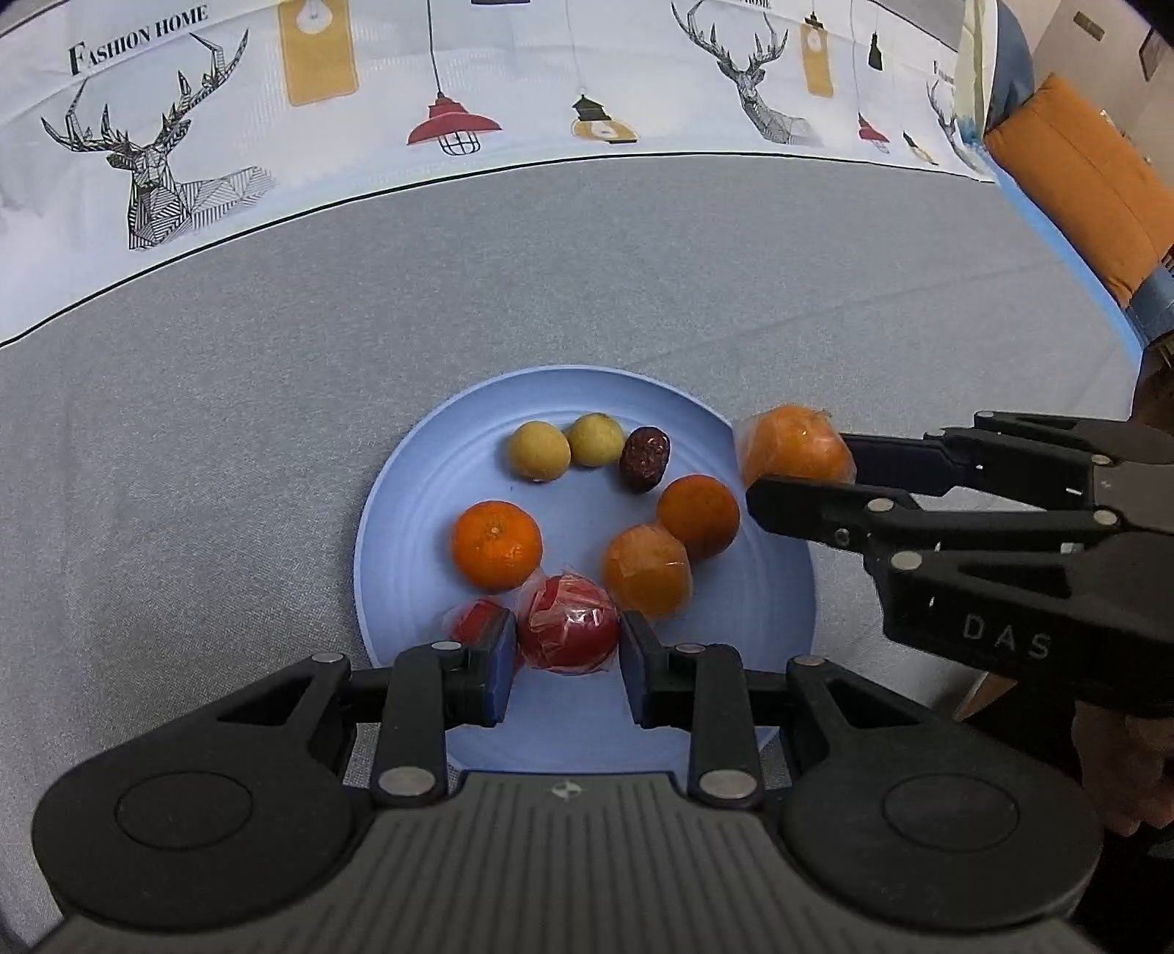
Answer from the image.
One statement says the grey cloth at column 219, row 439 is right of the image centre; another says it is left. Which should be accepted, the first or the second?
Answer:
The second
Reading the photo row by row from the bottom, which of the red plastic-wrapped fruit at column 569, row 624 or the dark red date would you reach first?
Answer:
The red plastic-wrapped fruit
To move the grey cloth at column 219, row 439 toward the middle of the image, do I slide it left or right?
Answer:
Right
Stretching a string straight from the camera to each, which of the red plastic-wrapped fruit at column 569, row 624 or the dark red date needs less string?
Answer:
The red plastic-wrapped fruit
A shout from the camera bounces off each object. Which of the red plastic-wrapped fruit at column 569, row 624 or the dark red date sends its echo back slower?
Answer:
The dark red date
